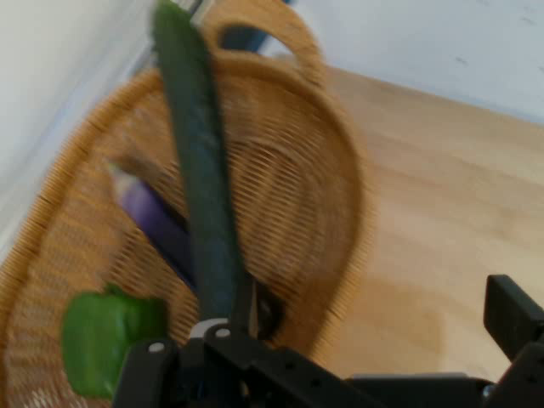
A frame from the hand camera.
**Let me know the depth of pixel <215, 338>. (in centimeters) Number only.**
12.8

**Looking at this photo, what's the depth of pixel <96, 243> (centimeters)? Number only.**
45.0

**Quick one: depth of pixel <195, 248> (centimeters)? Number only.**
37.4

